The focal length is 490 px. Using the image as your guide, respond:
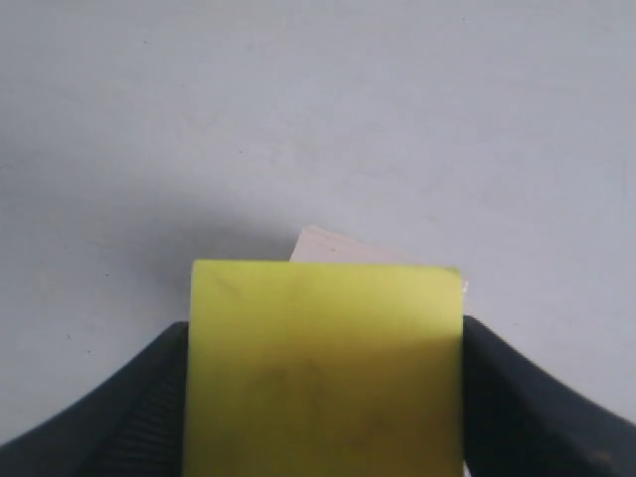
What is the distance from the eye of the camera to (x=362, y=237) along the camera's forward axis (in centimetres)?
30.7

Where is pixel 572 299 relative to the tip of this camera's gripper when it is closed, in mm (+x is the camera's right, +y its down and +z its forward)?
(141, 11, 154)

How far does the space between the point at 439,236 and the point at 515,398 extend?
0.716ft

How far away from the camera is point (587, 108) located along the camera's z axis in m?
0.292

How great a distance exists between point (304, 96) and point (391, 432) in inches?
10.54

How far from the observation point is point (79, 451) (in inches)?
2.54

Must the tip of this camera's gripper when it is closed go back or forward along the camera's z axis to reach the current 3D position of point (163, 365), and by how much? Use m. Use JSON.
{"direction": "back", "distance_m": 0.027}

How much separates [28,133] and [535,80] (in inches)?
14.38

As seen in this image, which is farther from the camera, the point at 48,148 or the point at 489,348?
the point at 48,148

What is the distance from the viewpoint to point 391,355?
10.5 cm

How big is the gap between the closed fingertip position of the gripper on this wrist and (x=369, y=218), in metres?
0.194

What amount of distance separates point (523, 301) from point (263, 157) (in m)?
0.185

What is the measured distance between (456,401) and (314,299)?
0.037 meters

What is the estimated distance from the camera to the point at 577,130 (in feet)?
0.954

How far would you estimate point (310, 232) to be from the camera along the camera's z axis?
0.767ft

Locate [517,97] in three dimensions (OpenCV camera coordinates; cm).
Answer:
(12.3, -7.4, 30.3)

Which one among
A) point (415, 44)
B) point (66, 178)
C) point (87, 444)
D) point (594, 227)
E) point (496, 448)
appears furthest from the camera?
point (66, 178)

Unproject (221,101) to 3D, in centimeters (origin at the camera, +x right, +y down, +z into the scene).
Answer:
(-6.8, -8.4, 35.0)

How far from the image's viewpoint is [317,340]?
0.344 feet

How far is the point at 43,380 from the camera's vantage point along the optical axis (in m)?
0.339

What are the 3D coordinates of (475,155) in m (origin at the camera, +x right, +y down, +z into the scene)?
(0.098, -0.039, 0.302)

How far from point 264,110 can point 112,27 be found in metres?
0.150

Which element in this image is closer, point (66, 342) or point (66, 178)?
point (66, 342)

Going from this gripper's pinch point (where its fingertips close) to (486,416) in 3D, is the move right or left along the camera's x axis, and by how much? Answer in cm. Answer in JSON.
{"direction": "right", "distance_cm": 3.1}

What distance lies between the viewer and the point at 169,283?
33.1 centimetres

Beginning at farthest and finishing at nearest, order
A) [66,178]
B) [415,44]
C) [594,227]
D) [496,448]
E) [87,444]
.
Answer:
[66,178], [415,44], [594,227], [496,448], [87,444]

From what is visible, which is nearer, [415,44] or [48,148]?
[415,44]
